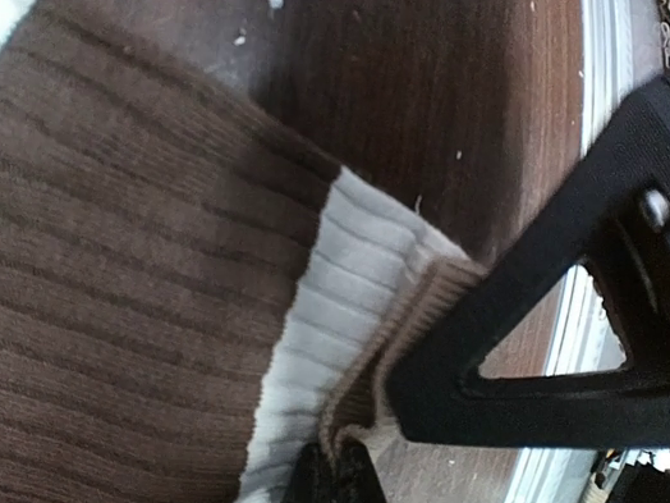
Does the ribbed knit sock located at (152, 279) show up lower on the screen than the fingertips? no
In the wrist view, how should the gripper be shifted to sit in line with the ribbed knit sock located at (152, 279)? 30 millimeters to the left, 54 millimeters up
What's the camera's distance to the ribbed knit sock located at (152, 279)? roughly 66 millimeters
